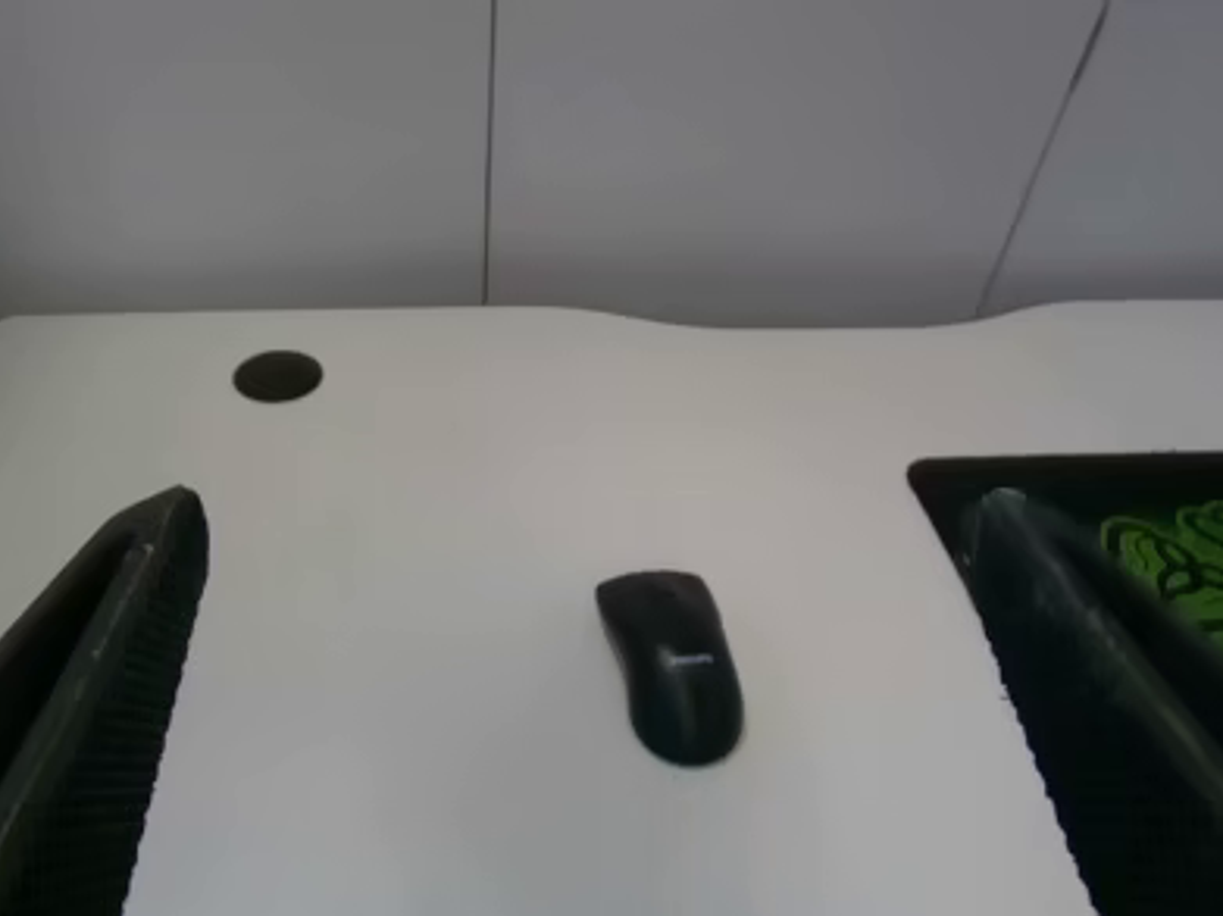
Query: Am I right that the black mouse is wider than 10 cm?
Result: No.
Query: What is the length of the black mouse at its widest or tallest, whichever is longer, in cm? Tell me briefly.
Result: Probably 10.2 cm.
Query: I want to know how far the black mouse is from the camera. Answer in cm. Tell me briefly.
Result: That's 49.4 cm.
